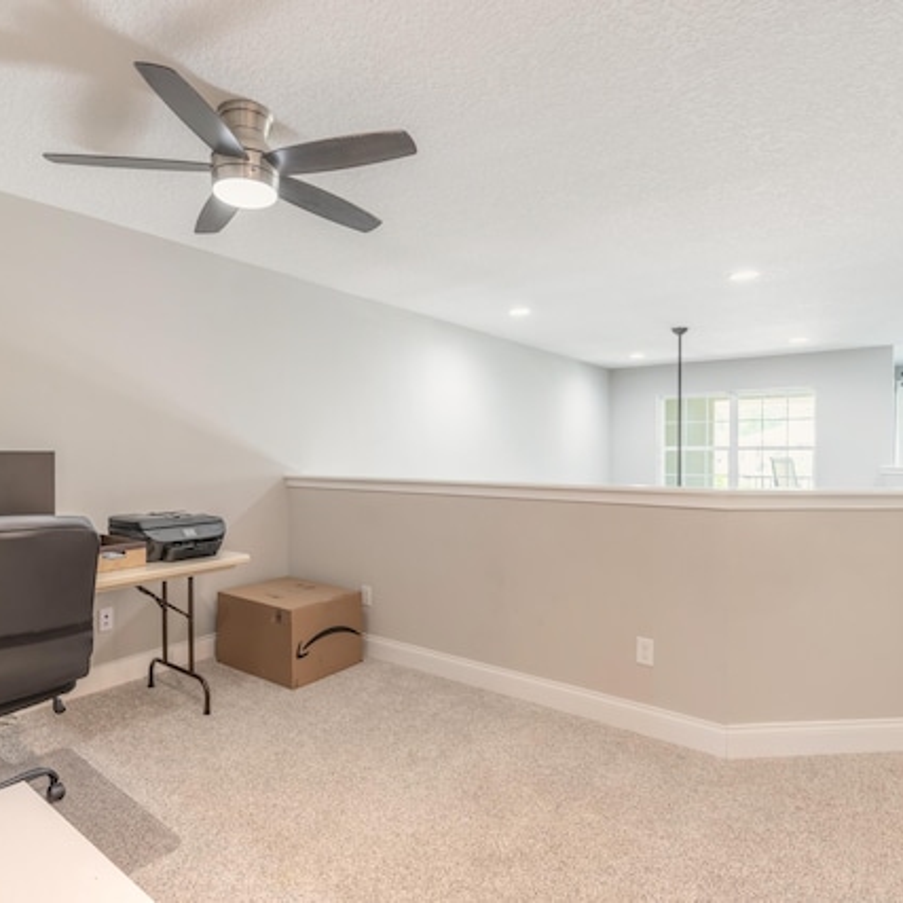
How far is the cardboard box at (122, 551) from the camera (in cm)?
266.0
